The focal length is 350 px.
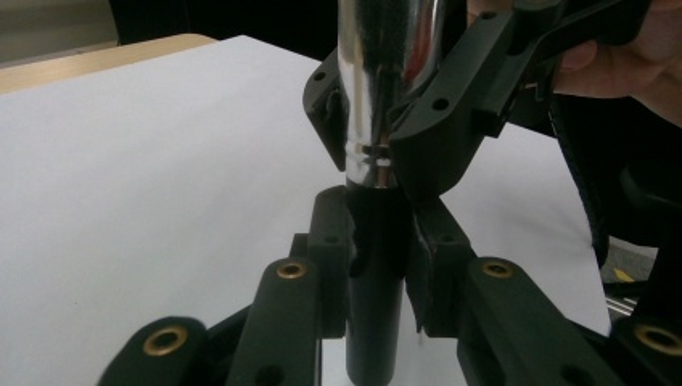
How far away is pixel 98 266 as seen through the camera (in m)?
0.187

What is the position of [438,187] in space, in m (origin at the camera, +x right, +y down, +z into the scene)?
(0.023, -0.001, 0.082)

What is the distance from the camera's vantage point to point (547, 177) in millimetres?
366

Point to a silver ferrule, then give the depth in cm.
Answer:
(386, 82), 6.5 cm

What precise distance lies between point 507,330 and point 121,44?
1.429m

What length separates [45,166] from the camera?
238 millimetres

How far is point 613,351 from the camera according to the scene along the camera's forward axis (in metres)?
0.057

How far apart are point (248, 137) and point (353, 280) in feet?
0.827

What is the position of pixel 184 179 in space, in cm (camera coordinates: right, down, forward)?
(-11.6, -1.0, 25.6)

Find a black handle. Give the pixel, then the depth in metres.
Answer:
(373, 322), 0.096 metres

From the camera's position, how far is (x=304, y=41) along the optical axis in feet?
3.565

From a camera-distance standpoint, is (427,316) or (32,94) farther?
(32,94)

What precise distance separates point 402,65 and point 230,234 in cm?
18.6

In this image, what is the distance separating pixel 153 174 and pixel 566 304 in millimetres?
300

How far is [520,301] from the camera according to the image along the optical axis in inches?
2.37

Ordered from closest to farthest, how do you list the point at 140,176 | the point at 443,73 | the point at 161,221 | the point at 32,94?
the point at 443,73, the point at 161,221, the point at 140,176, the point at 32,94

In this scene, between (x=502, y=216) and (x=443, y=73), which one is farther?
(x=502, y=216)

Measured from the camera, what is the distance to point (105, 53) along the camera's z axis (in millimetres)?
450

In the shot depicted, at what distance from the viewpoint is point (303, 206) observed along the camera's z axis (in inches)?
10.12
